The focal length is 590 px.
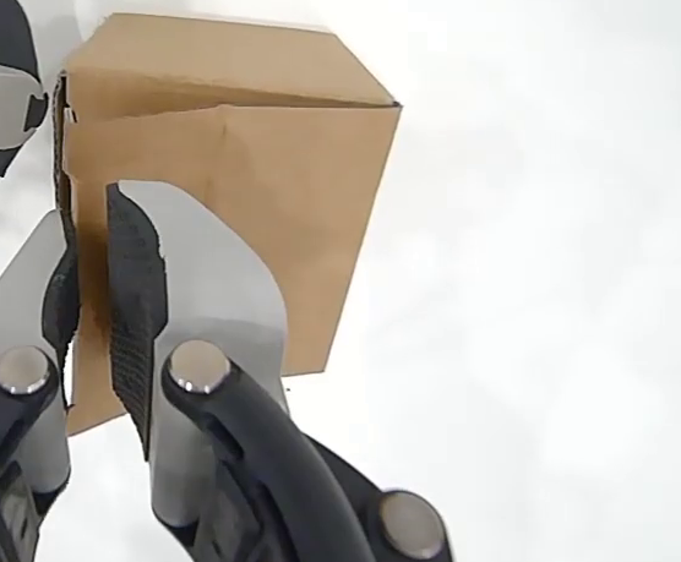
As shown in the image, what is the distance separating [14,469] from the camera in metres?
0.073

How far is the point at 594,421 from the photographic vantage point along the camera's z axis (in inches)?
12.72

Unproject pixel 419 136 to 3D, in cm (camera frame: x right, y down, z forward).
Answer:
(2.8, -5.5, 23.7)

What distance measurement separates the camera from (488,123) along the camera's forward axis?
0.237 metres

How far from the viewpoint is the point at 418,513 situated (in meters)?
0.082

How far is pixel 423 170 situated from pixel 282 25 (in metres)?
0.079

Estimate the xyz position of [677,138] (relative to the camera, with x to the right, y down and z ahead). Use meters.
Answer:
(0.120, -0.052, 0.248)

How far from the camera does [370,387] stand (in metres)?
0.301

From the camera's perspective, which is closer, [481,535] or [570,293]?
[570,293]

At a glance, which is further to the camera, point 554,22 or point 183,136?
point 554,22

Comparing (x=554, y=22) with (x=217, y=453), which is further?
(x=554, y=22)

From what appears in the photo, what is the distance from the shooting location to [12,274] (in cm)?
9.8

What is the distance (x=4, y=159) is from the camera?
146mm

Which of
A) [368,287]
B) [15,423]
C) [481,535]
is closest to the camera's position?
[15,423]

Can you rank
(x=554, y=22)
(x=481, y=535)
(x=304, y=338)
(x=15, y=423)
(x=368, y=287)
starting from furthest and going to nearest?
(x=481, y=535) → (x=368, y=287) → (x=554, y=22) → (x=304, y=338) → (x=15, y=423)

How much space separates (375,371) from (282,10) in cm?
16.8

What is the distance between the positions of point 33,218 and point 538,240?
209 mm

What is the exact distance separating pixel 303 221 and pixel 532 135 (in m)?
0.136

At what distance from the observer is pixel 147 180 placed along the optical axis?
109mm

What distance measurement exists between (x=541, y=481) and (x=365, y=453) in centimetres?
8.9

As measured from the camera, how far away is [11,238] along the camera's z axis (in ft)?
0.769

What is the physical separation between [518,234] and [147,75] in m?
0.181

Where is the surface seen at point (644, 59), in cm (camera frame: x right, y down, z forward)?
(10.3, -7.7, 23.0)
